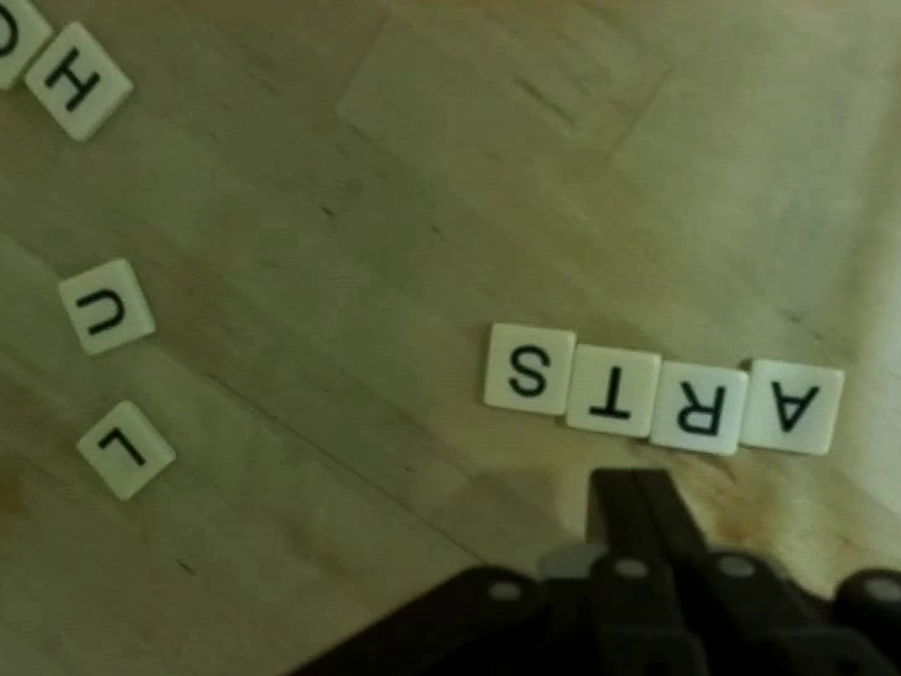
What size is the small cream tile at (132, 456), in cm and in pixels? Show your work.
Physical size ≈ 1.9 cm
Opposite edges: (101, 420), (150, 478)
Apparent size = √((150 − 101)² + (478 − 420)²) = 76 px
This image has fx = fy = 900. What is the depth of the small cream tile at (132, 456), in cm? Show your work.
Depth = focal length × physical size ÷ apparent size = 900 × 1.9 ÷ 76 = 22.5 cm
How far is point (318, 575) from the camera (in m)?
0.226
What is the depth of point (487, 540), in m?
0.216
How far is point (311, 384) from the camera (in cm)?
21.4
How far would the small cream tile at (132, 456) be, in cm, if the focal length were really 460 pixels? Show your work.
Depth = focal length × physical size ÷ apparent size = 460 × 1.9 ÷ 76 = 11.5 cm
